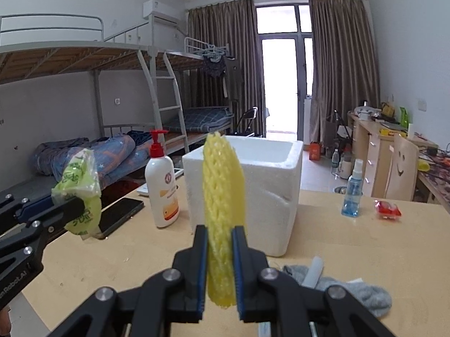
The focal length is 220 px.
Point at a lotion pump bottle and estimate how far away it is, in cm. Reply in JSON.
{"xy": [163, 189], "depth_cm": 42.5}
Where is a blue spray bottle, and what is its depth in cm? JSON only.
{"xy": [353, 192], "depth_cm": 41.9}
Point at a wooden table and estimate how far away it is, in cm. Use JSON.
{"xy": [400, 254], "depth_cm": 29.0}
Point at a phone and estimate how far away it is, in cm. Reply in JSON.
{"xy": [121, 212], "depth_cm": 48.7}
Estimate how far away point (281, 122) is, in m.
3.77
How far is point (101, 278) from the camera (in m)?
0.30
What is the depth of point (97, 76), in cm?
223.8
